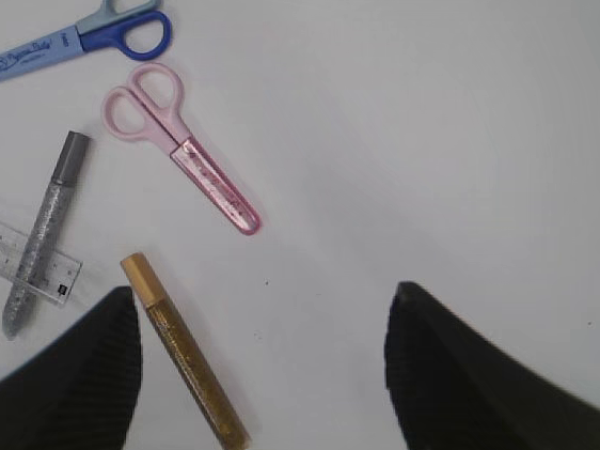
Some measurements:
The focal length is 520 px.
| tool tip to the pink scissors at (163, 128) along axis | 8.2 inches |
| pre-approach fingertip alignment for the gold glue pen at (190, 361) | 1.5 inches left / 5.6 inches down |
| the pink scissors at (163, 128) side relative to gripper (left/right) | Left |
